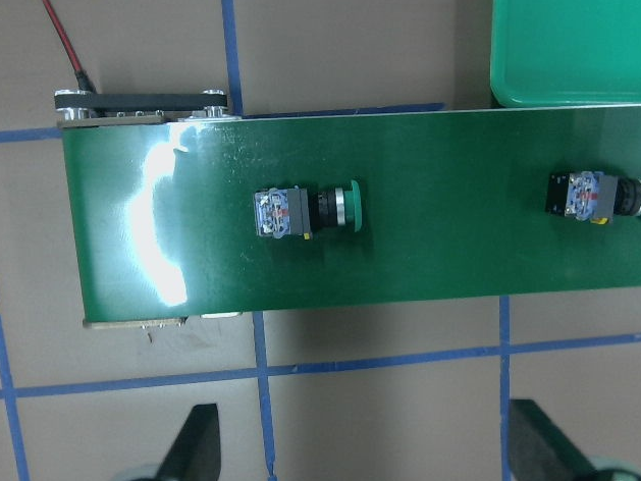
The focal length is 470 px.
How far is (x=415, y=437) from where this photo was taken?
1.577 feet

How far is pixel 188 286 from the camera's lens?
14.54 inches

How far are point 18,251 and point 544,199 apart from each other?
1.507 feet

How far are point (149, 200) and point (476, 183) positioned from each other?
0.825 feet

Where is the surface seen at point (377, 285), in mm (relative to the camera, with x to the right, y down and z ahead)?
(45, 36, 375)

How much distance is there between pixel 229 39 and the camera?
0.41m

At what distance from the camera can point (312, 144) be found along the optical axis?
14.09 inches

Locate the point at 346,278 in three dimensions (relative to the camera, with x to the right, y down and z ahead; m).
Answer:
(0.021, 0.030, 0.373)

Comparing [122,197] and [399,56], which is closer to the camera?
[122,197]

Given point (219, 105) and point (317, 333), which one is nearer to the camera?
point (219, 105)

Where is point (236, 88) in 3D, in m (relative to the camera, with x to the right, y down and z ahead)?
(-0.074, -0.135, 0.421)

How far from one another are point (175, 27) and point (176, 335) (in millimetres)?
280

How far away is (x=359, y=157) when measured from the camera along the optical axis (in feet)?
1.18

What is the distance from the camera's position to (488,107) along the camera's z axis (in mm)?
435

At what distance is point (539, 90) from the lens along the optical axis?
433mm

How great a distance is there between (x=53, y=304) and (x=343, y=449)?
31.5cm

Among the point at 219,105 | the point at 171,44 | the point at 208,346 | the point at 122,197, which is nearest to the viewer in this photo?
the point at 122,197

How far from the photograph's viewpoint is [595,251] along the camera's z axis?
38.3cm

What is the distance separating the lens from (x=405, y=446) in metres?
0.48

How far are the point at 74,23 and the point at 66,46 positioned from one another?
0.067 ft

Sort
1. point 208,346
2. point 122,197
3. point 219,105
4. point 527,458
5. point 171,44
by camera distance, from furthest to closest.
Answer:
point 208,346 → point 171,44 → point 219,105 → point 122,197 → point 527,458

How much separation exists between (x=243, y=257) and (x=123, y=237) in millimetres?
91

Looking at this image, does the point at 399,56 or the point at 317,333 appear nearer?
the point at 399,56
